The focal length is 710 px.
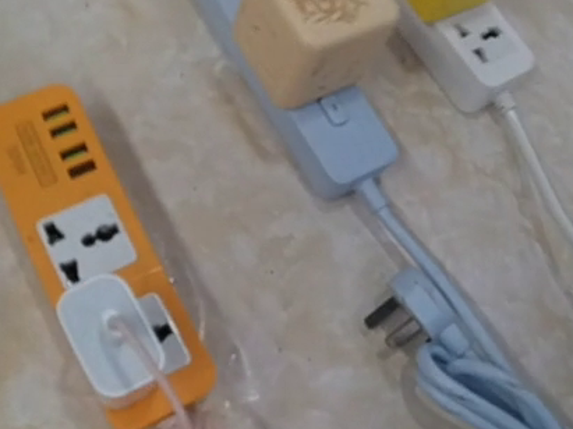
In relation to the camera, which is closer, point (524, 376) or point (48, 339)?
point (48, 339)

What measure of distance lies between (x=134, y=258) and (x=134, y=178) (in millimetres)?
61

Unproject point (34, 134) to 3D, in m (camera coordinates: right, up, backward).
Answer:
(-0.114, 0.036, -0.312)

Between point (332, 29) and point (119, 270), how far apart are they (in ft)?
0.46

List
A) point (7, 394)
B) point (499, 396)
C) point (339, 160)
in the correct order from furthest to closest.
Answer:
point (339, 160), point (499, 396), point (7, 394)

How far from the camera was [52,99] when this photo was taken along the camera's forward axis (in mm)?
320

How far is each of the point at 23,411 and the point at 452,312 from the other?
20.1 centimetres

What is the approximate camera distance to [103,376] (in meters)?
0.24

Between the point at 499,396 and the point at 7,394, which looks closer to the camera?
the point at 7,394

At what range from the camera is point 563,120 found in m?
0.44

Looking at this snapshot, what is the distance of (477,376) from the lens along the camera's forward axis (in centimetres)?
31.9

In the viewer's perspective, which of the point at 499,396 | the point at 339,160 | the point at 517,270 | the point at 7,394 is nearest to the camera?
the point at 7,394

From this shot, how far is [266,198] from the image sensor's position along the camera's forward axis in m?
0.36

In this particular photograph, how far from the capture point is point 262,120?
15.00 inches

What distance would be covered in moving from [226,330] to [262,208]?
0.07 m

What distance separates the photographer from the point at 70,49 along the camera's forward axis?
14.50 inches

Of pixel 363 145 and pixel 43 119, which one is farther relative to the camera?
pixel 363 145

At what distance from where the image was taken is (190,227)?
0.35 m

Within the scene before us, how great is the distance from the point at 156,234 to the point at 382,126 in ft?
0.42

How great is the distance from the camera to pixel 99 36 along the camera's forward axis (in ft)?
1.23

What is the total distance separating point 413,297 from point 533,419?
82mm

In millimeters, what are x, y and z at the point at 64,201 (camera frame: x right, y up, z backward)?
(-97, 6, -304)

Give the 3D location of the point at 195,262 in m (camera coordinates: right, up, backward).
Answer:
(-0.044, -0.023, -0.342)
